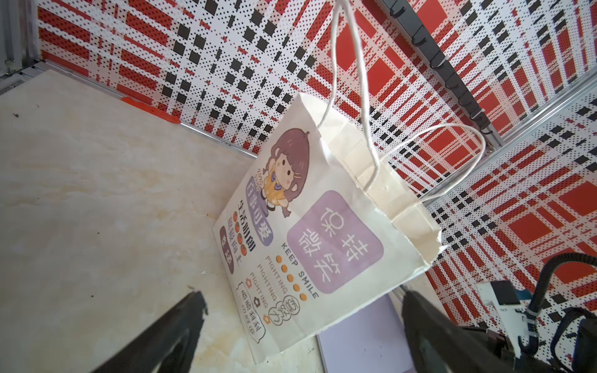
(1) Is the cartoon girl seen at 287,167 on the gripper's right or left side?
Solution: Left.
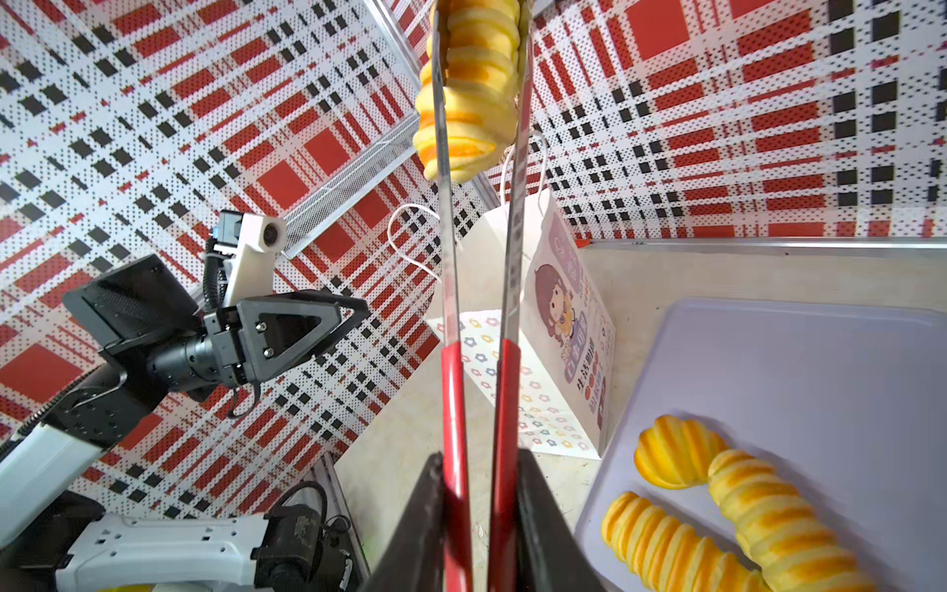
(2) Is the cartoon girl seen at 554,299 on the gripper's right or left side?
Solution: Right.
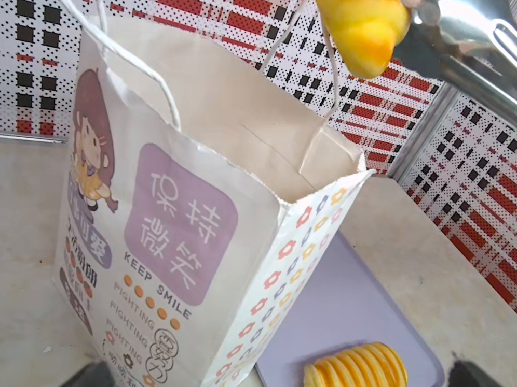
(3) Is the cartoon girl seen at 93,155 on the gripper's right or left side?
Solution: Left.
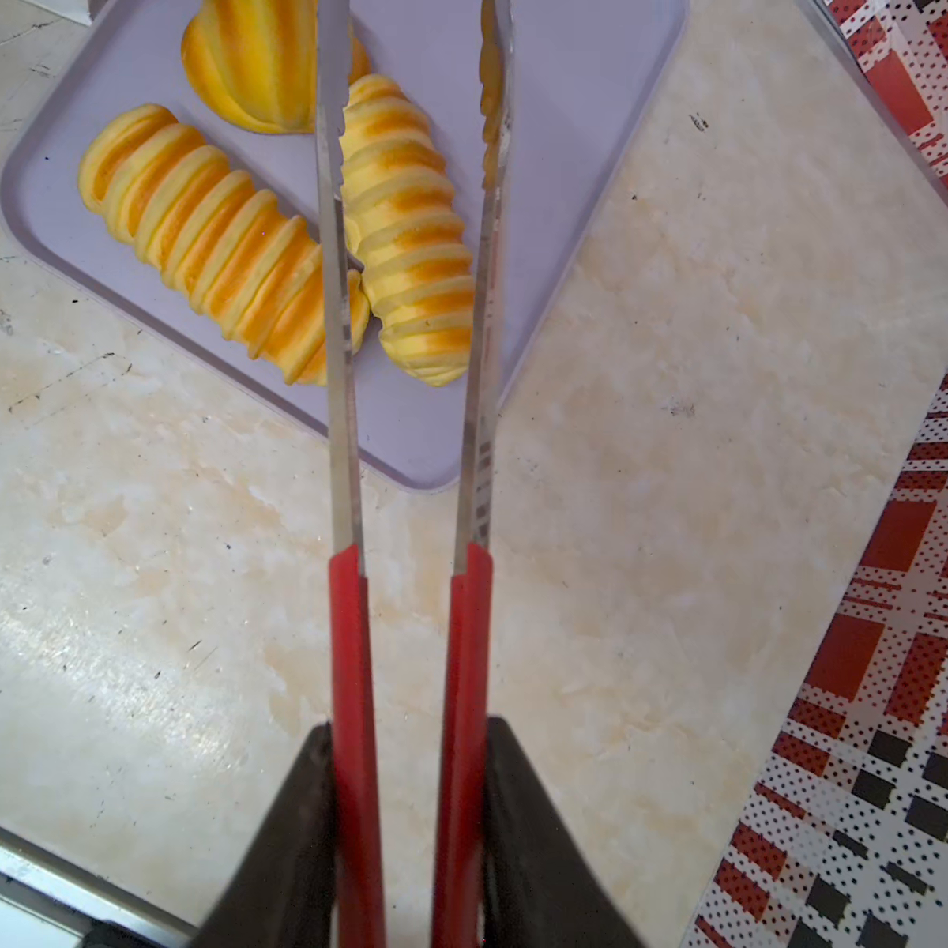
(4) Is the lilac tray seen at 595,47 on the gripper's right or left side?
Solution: Right.
